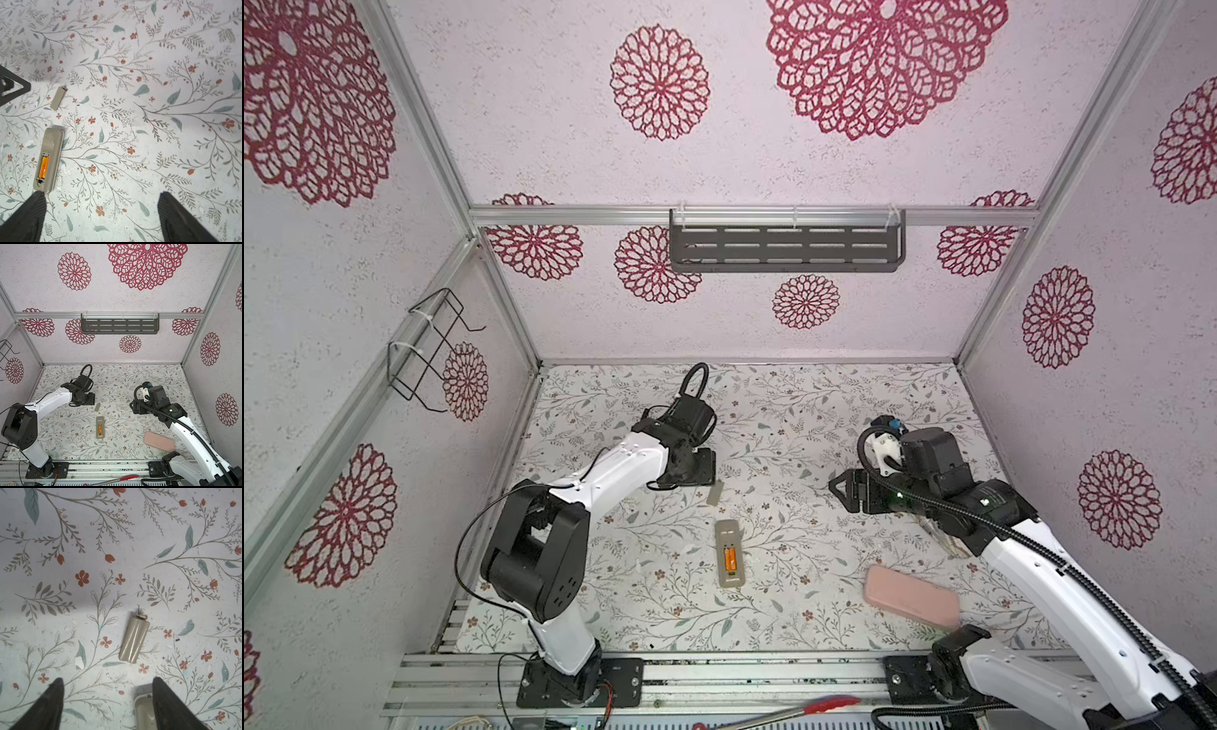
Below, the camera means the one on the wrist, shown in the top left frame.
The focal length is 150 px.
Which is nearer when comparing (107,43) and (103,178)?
(103,178)

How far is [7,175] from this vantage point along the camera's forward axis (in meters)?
0.36

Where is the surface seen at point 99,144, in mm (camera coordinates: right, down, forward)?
(-48, 46, 312)

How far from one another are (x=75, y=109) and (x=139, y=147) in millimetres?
167

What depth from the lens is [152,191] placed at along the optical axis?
0.27 meters

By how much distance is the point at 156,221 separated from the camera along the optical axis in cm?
26.3

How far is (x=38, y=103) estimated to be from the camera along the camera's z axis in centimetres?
37.5

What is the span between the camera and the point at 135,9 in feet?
1.14

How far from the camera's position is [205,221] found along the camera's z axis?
24.8 cm

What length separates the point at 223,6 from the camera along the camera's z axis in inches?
11.79

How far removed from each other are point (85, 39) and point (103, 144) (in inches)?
10.17

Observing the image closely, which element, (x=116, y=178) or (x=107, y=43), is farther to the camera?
(x=107, y=43)

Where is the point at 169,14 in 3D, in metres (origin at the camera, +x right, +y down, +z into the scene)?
(0.101, -0.213, 0.324)

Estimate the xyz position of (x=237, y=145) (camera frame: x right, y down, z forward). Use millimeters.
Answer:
(177, 34, 256)

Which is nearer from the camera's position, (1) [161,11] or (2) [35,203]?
(2) [35,203]

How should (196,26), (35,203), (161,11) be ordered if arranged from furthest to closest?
(161,11) → (196,26) → (35,203)

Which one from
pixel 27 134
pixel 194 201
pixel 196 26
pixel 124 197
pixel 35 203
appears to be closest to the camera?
pixel 35 203

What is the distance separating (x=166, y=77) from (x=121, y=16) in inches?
7.36

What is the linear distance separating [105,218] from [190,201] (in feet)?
0.49

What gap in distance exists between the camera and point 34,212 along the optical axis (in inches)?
3.01

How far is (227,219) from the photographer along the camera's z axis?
0.797ft

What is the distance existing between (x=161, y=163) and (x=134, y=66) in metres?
0.19

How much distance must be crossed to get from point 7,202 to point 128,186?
1.027 ft
